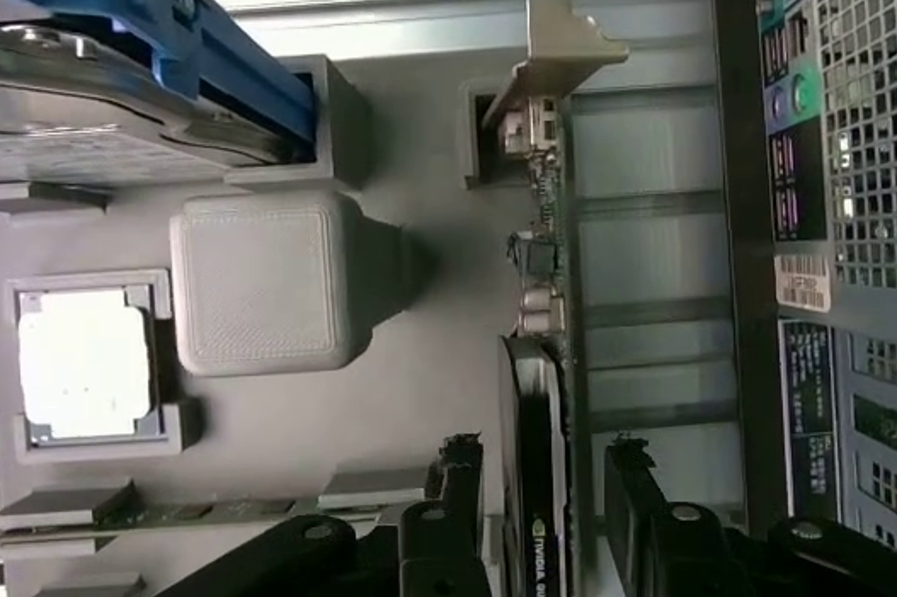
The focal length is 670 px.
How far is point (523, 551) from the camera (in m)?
0.172
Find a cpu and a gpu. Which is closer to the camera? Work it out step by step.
Cpu: pixel (87, 369), depth ~ 22.6 cm
Gpu: pixel (537, 528), depth ~ 17.1 cm
Compare the depths: 17.1 < 22.6
Closer to the camera: gpu
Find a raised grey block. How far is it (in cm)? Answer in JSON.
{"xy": [264, 281], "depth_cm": 10.3}
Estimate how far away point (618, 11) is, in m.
0.247
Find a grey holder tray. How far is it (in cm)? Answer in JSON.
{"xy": [392, 412], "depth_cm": 24.4}
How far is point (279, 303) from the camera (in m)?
0.103
